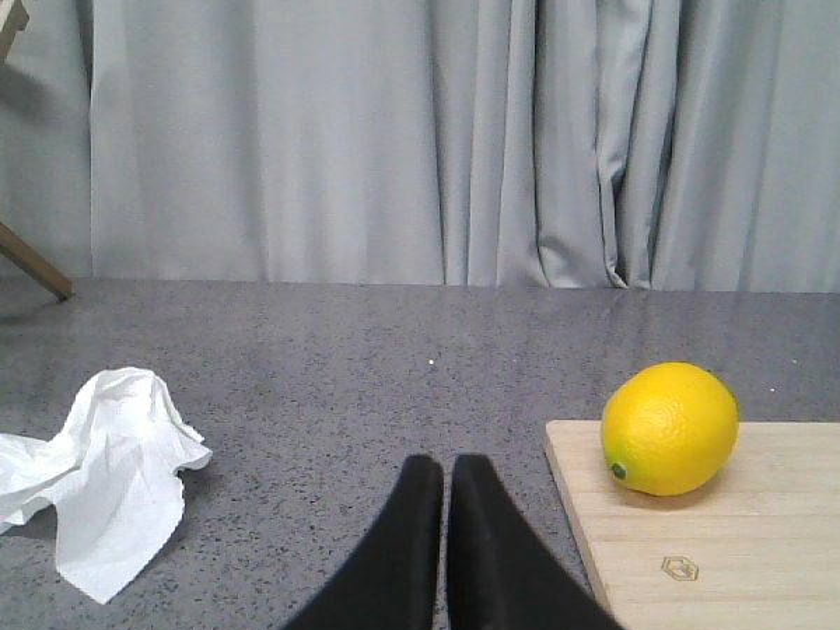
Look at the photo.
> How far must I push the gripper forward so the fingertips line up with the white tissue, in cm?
About 22.6 centimetres.
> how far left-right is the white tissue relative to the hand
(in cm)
Left 18.0 centimetres.
